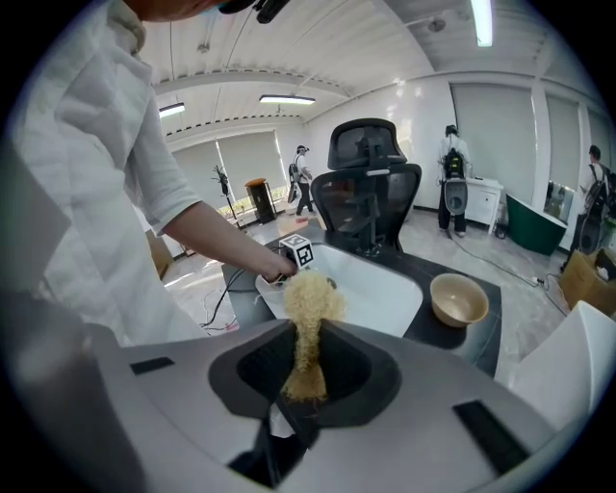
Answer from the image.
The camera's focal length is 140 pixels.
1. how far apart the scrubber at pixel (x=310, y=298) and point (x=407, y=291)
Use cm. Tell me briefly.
About 29.9 cm, straight-line.
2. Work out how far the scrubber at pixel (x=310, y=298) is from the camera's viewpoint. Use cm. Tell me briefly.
About 10.4 cm from the camera.
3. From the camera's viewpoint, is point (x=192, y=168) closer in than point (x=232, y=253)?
nope
